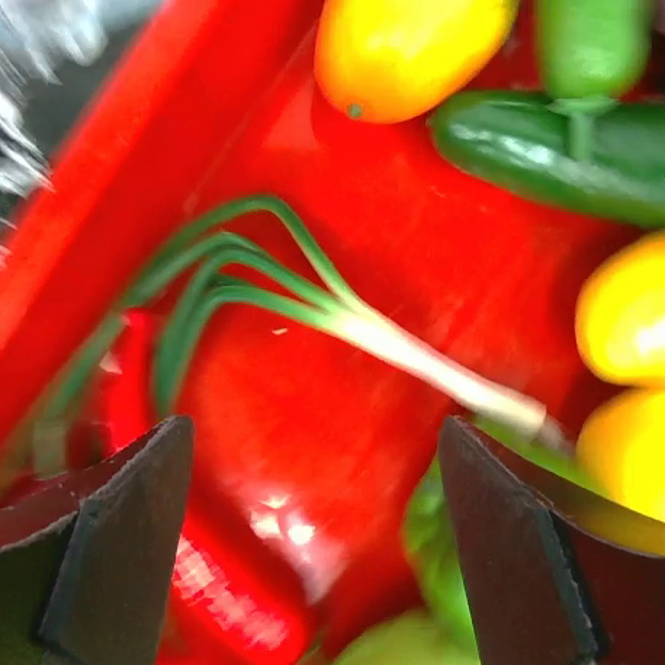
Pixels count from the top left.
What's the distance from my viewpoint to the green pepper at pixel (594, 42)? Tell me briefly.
Close to 0.180 metres.
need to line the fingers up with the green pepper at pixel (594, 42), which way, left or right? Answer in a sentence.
Pretty sure it's right.
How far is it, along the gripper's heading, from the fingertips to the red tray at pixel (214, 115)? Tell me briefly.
Roughly 0.115 metres ahead of the tips.
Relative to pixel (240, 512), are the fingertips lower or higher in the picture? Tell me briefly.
The fingertips are higher in the picture.
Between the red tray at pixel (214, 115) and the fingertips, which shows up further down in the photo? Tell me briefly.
The fingertips are further down in the photo.
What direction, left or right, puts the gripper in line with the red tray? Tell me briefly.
Left, no doubt.
